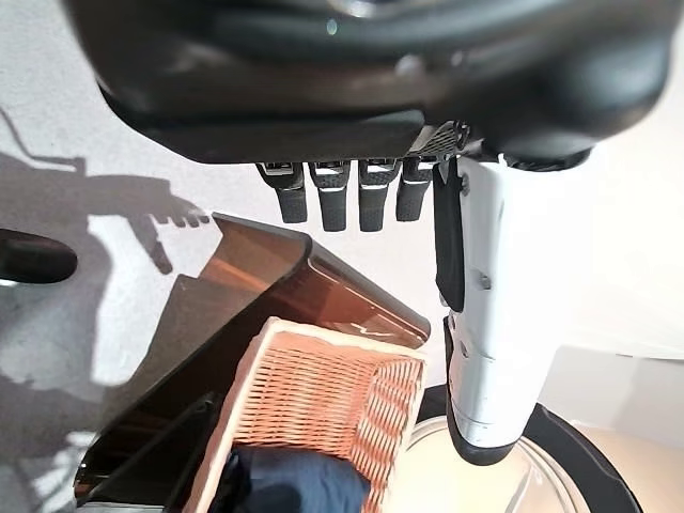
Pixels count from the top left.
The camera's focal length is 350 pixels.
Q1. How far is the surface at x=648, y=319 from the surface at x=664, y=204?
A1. about 438 mm

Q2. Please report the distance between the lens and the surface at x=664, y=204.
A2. about 1182 mm

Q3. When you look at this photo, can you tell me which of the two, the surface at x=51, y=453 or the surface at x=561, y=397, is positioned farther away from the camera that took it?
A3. the surface at x=561, y=397

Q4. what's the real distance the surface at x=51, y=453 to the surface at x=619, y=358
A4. about 1724 mm

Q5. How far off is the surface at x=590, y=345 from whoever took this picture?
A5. about 1436 mm

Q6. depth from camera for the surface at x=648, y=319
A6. about 1310 mm

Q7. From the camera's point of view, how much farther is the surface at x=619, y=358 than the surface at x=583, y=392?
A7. about 215 mm

